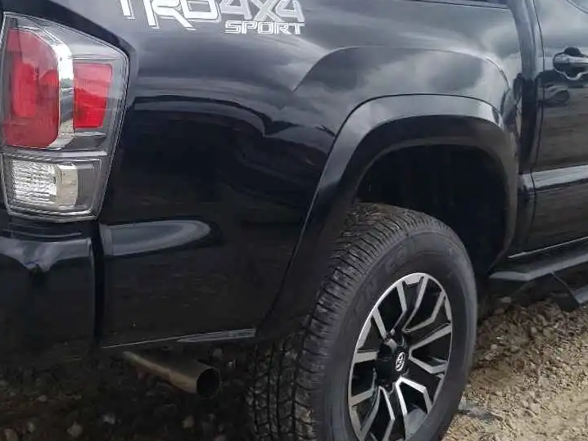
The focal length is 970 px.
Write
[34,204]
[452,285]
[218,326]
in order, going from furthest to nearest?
[452,285]
[218,326]
[34,204]

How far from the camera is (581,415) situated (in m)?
3.83

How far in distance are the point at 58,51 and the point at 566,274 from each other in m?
3.68

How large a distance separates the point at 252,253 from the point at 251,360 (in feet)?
1.60

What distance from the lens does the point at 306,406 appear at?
2.70m

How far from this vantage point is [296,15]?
2519 millimetres

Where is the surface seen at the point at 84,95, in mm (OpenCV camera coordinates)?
(-448, -269, 2055)

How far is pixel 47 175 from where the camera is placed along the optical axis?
2056 millimetres

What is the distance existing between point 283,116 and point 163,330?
1.99 ft

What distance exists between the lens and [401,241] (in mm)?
2878

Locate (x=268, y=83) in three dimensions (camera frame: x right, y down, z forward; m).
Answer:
(-0.07, -0.33, 2.39)

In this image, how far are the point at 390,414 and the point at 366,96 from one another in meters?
1.02

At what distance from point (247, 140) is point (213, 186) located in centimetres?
14

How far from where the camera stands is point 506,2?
11.0ft

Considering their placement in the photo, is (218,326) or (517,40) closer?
(218,326)

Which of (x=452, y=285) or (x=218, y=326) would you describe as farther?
(x=452, y=285)

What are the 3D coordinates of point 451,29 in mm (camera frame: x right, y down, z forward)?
(478, -586, 3046)

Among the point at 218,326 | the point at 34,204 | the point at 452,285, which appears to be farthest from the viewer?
the point at 452,285

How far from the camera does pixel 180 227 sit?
90.0 inches

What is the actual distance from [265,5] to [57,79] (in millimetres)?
652

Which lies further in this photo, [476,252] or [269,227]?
[476,252]

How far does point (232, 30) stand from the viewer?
2339 mm

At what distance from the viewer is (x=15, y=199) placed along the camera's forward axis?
2085mm
